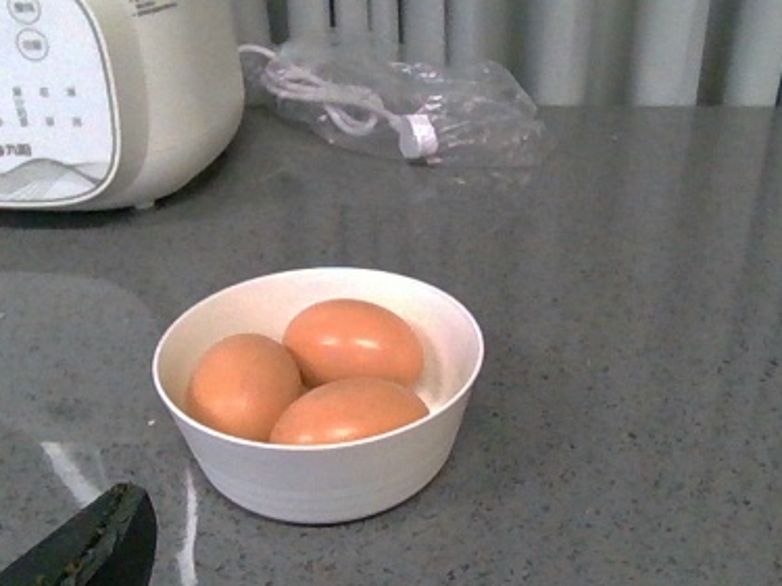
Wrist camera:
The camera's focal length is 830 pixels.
Q1. Would you need to slide right to line up with the white kitchen appliance at (38,38)?
A1. No.

Q2. How far do the arm's fingertips sit from the top egg at (345,336)? Roughly is fine. Tell me briefly.
A2. 22 cm.

Q3. If the hand keeps moving straight where it points, how far until the fingertips are level with the white kitchen appliance at (38,38)? Roughly is fine. Tell me briefly.
A3. About 37 cm.

